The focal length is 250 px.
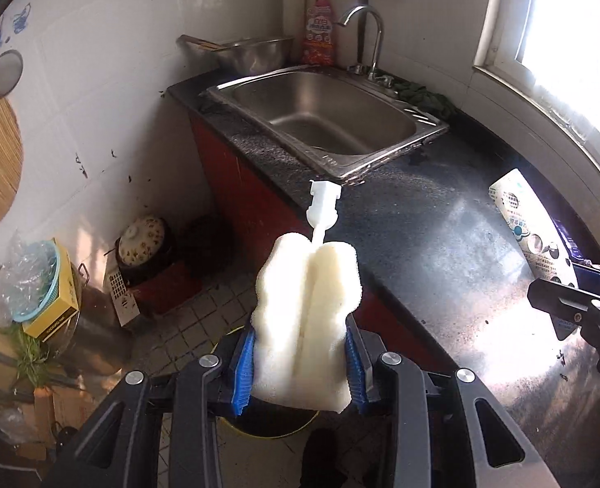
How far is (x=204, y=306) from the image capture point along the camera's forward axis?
1.04 metres

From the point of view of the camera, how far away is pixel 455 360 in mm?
215

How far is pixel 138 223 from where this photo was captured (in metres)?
0.83

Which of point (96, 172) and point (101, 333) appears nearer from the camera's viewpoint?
point (96, 172)

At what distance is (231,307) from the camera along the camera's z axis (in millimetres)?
1045

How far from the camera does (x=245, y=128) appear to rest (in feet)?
1.44

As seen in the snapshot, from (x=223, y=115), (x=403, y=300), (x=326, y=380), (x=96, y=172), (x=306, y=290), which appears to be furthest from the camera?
(x=96, y=172)

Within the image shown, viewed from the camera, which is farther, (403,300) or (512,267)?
(512,267)

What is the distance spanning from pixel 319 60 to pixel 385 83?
0.882 feet

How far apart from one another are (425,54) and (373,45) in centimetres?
18.0

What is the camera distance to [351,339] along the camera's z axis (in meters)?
0.09

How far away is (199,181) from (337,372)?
3.462ft

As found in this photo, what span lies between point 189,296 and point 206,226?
0.33 m

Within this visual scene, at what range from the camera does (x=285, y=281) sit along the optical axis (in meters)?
0.11

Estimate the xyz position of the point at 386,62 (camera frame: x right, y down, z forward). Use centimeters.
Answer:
(26.0, -54.3, 57.4)

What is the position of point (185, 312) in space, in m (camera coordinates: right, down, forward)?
(-0.514, 0.307, 1.020)

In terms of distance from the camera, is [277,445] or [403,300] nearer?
[403,300]

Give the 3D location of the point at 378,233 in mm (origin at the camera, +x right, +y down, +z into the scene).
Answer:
(98, -14, 304)

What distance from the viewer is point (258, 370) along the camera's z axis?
0.10 m

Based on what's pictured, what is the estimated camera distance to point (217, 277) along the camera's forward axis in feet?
3.69

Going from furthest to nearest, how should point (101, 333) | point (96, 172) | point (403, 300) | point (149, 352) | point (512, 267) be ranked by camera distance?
point (149, 352), point (101, 333), point (96, 172), point (512, 267), point (403, 300)

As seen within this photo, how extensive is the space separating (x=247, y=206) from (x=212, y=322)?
58.8 cm

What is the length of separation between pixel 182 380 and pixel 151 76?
0.88m
